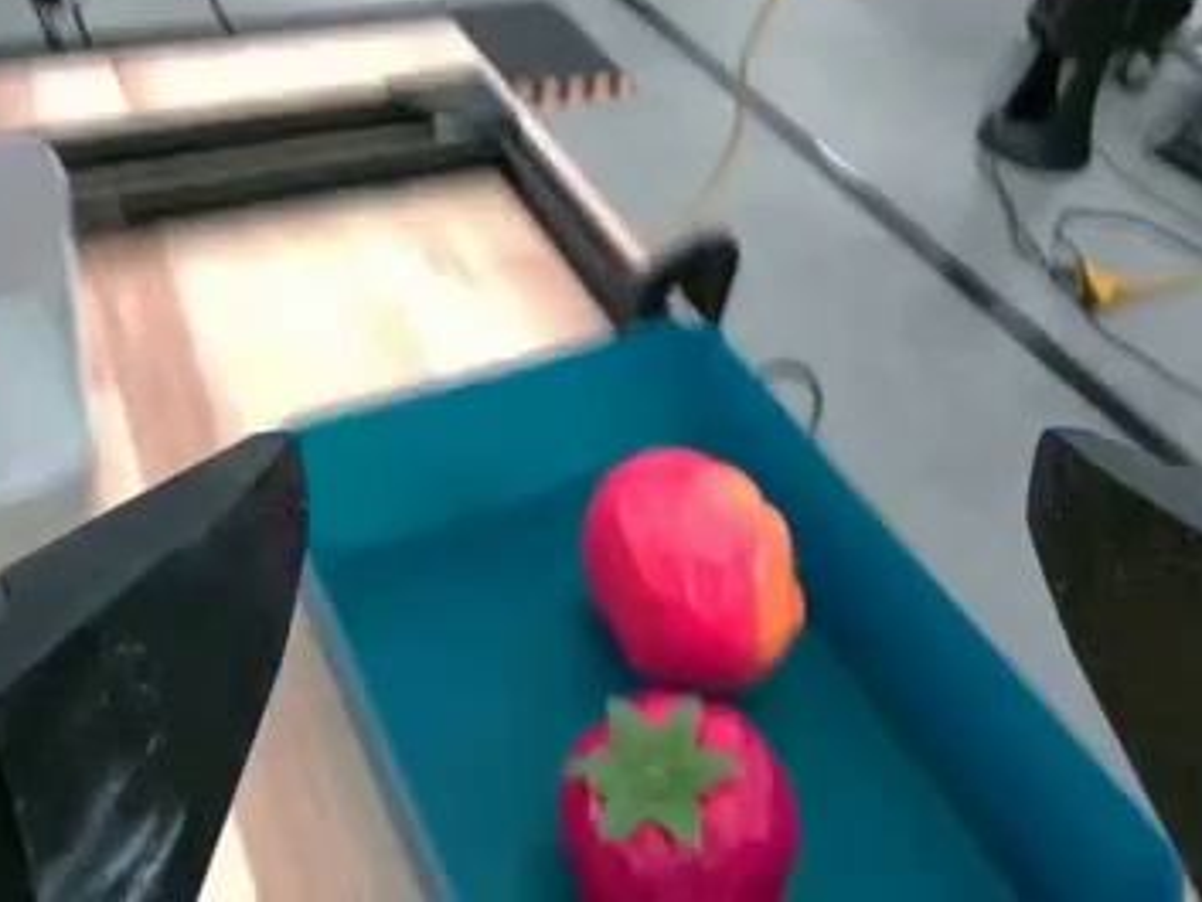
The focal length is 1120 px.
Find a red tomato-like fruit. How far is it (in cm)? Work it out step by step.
Position in the image: (679, 798)
Edge pixels: (563, 798), (795, 798)
Apparent size = 795 - 563 = 232 px
True size ≈ 6.8 cm
Distance from the camera = focal length × true size / apparent size = 1120 × 6.8 / 232 = 32.8 cm
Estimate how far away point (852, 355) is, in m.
1.95
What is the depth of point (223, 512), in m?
0.09
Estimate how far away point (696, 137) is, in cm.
247.5
